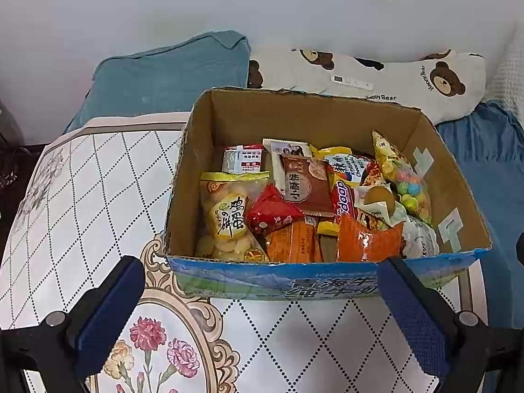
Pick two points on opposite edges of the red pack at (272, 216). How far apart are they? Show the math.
Actual span ≈ 4.9 cm
Edge pixels: (257, 234), (286, 201)
Span in the image = √((286 − 257)² + (234 − 201)²) = 44 px
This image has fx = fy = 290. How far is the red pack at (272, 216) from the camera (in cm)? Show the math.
Distance = focal length × actual span / span in the image = 290 × 4.9 / 44 = 32.3 cm
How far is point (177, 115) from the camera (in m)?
0.483
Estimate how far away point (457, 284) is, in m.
0.302
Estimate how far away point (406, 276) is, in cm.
8.6
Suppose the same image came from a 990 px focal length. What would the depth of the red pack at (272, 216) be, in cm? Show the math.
Distance = focal length × actual span / span in the image = 990 × 4.9 / 44 = 110.2 cm
